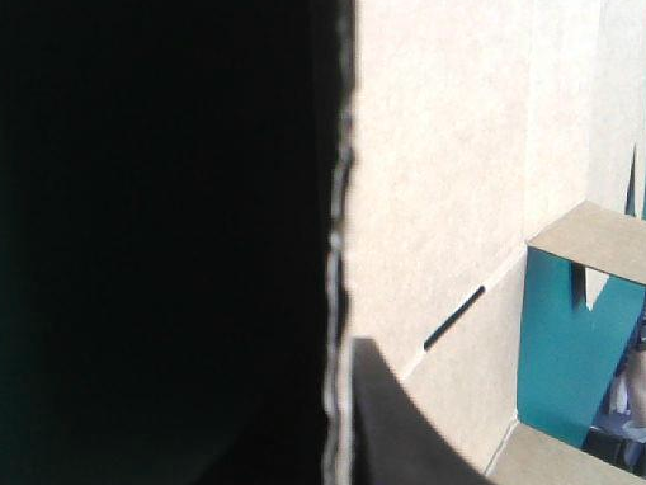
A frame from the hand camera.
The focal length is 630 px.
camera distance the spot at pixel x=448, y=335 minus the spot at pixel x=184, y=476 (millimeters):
117
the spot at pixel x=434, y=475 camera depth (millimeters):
74
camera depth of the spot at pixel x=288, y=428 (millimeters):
85
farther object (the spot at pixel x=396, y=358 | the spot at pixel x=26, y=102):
spot at pixel x=396, y=358
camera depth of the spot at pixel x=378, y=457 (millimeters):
78
